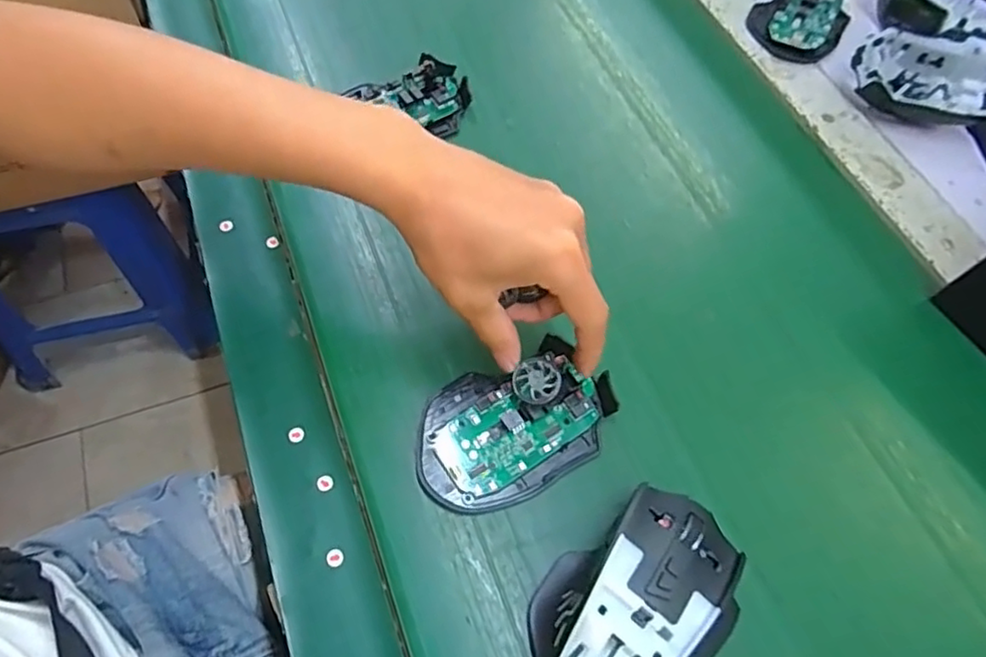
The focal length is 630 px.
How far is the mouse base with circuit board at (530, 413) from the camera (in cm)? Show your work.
Endpoints: (417, 476), (610, 380)
Physical size ≈ 11.8 cm
Size in the image = √((610 − 417)² + (476 − 380)²) = 216 px
Distance from the camera = focal length × physical size ÷ size in the image = 630 × 11.8 ÷ 216 = 34.4 cm
